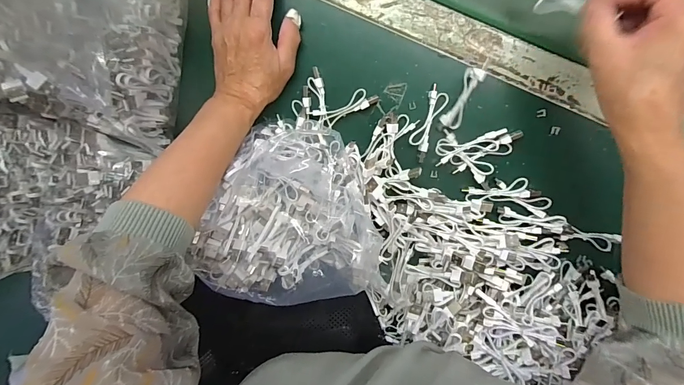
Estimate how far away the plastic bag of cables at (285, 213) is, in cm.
36.6
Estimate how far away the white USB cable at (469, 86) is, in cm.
36.1
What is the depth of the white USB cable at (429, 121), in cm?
37.7
